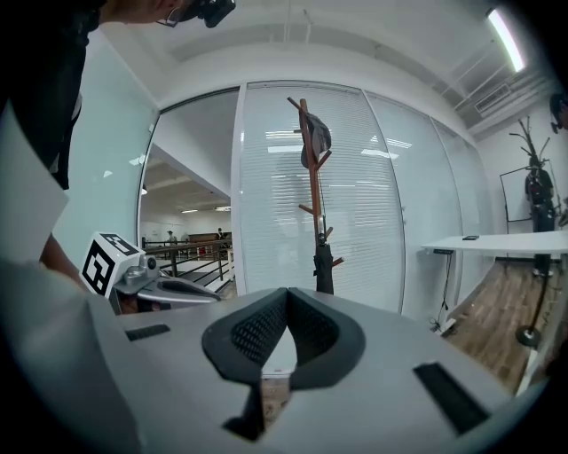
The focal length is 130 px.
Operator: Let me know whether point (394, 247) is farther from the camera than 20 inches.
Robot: Yes.
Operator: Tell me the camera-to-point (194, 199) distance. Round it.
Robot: 154 inches.
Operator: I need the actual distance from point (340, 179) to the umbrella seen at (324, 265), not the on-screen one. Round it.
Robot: 23 inches.
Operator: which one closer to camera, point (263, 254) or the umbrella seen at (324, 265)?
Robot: The umbrella seen at (324, 265).
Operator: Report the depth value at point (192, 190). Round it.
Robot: 149 inches.
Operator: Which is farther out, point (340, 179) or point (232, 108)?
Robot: Point (232, 108).
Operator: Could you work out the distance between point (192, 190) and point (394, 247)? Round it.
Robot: 198 inches.
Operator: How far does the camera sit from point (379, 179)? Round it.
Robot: 31 inches.
